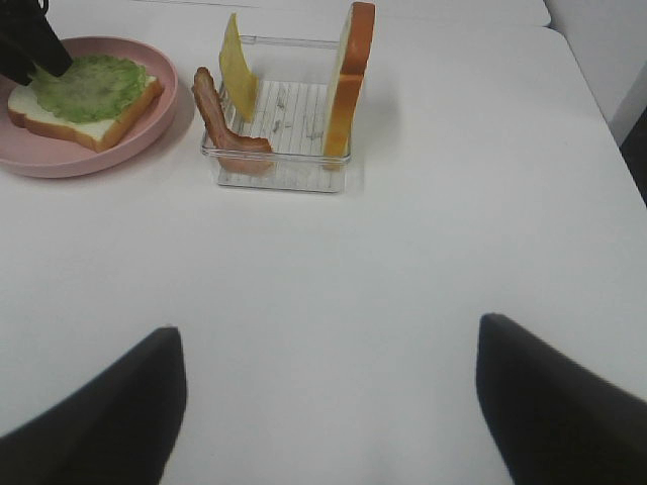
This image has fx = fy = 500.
**Question:** Suppose the image is rotated so its left edge becomes the top edge. Would the pale top bread slice at pixel (97,135) be below or above the brown bacon strip at pixel (207,100)?
**Answer:** above

**Question:** If the brown bacon strip at pixel (207,100) slid steadily leftward across the picture while the pale top bread slice at pixel (97,135) stayed put, would their side-to-side gap shrink at first?
**Answer:** yes

